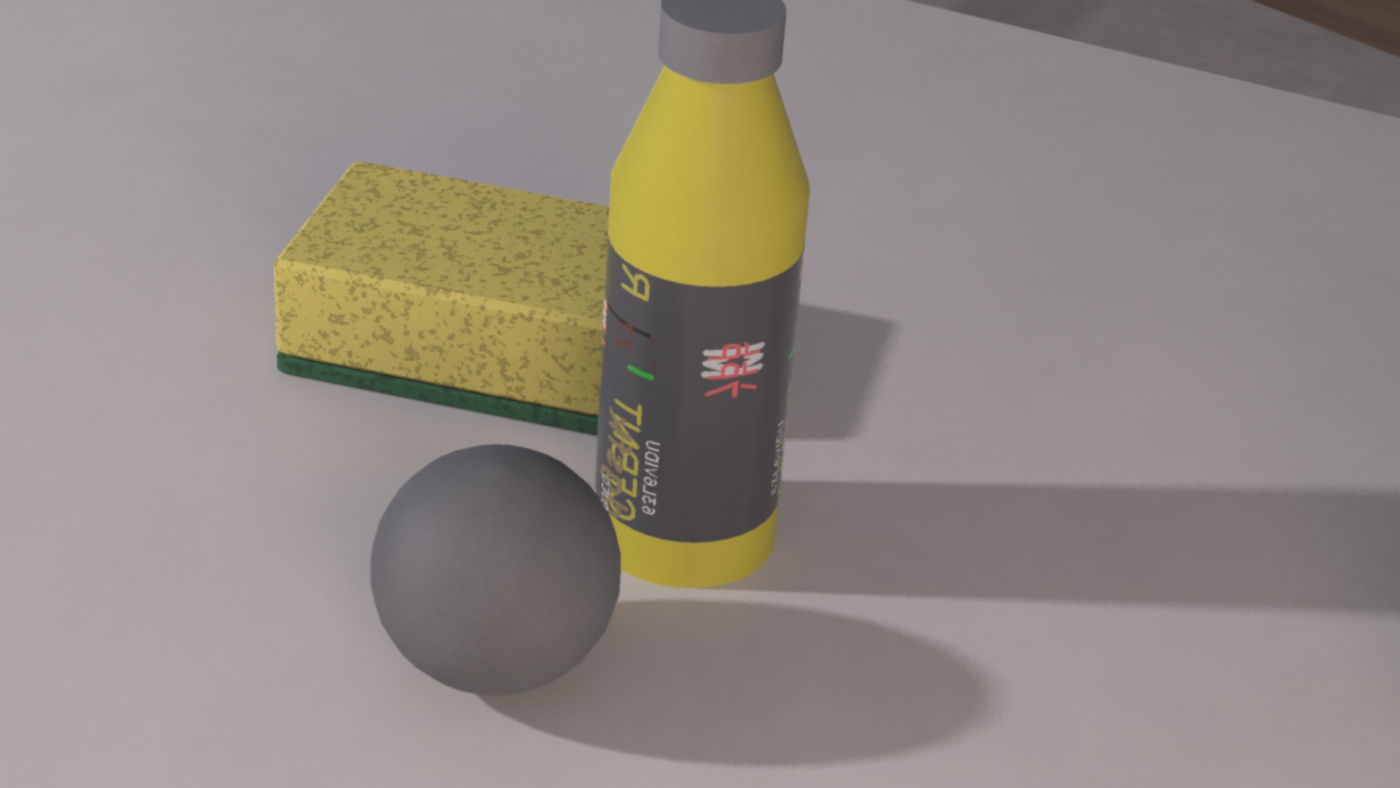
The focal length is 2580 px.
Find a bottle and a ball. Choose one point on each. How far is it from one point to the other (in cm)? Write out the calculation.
Bottle: pixel (702, 301), depth ≈ 62.9 cm
Ball: pixel (495, 569), depth ≈ 59.9 cm
Offset across the image ≈ 8.0 cm
Depth offset = 62.9 - 59.9 = 3.0 cm
Distance = √(offset across the image² + depth offset²) = √(8.0² + 3.0²) = 8.5 cm
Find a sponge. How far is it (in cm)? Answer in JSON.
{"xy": [448, 295], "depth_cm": 72.1}
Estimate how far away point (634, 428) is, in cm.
65.6
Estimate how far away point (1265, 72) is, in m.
3.082
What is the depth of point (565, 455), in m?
0.725
